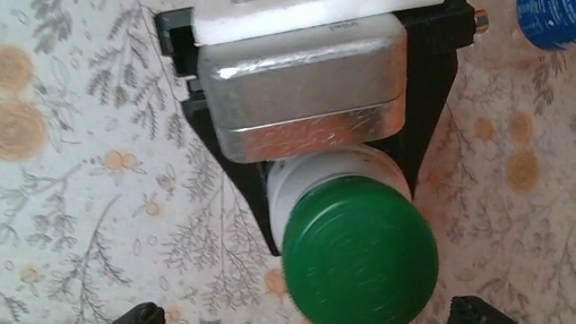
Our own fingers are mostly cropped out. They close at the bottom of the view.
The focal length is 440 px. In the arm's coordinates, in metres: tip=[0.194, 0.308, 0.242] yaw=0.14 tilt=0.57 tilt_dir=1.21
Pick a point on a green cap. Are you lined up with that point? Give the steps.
Green cap: at (360, 257)
Where the gripper would land: (290, 302)
Gap right in the image ≈ 0.016 m
Gap up in the image ≈ 0.011 m
Image right, in the arm's axes = (cos(yaw), sin(yaw)) = (cos(0.14), sin(0.14)) = (0.990, 0.140)
Image up, in the arm's axes = (-sin(yaw), cos(yaw)) = (-0.140, 0.990)
Move = gap right * image right + gap up * image up = 0.016 * (0.990, 0.140) + 0.011 * (-0.140, 0.990) = (0.014, 0.013) m
Target = tip + move = (0.194, 0.308) + (0.014, 0.013) = (0.208, 0.321) m
Distance to move = sqrt(0.014^2 + 0.013^2) = 0.019 m
Lined up (within 0.02 m)? 0.019 < 0.02, so yes
